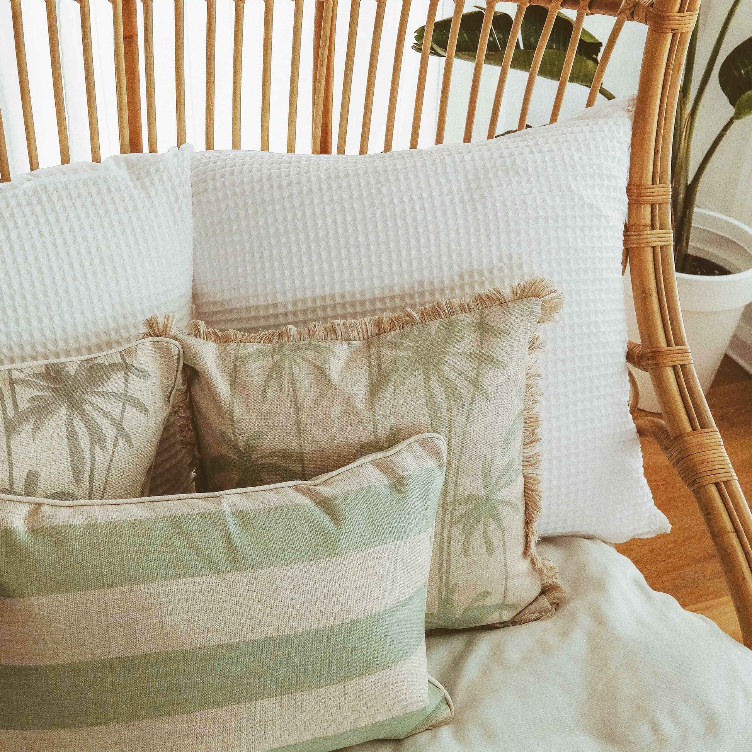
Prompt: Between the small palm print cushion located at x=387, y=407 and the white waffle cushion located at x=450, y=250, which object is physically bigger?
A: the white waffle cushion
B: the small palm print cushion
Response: A

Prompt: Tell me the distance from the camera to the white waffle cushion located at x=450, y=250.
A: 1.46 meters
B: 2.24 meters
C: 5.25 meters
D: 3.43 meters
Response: A

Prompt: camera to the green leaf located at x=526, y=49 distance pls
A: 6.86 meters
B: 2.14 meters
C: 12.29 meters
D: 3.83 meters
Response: B

